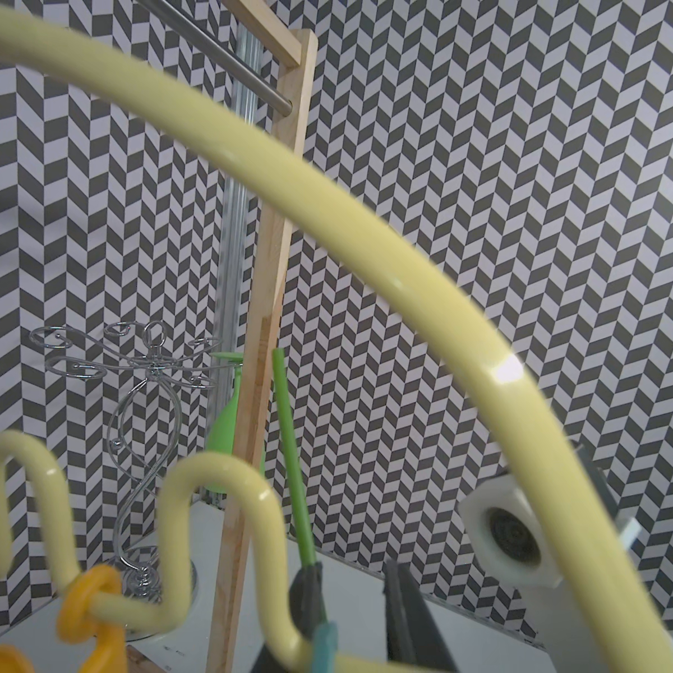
Input: From the tips of the fingers, how far is it to the small orange clothespin located at [75, 627]?
a. 0.021m b. 0.059m c. 0.035m d. 0.012m
Output: b
